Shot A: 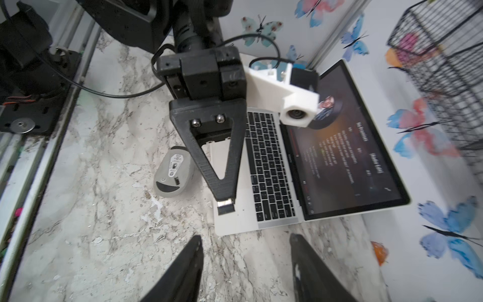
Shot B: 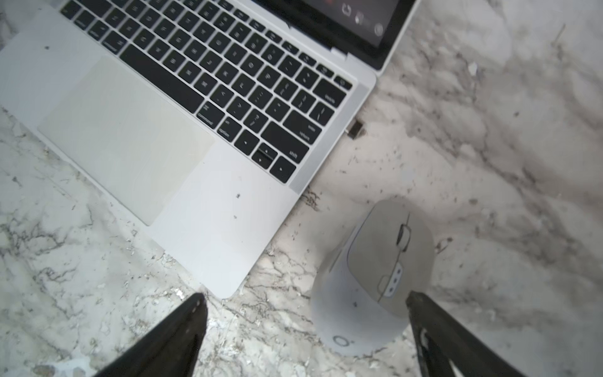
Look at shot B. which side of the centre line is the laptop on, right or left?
Left.

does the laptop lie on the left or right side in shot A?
Right.

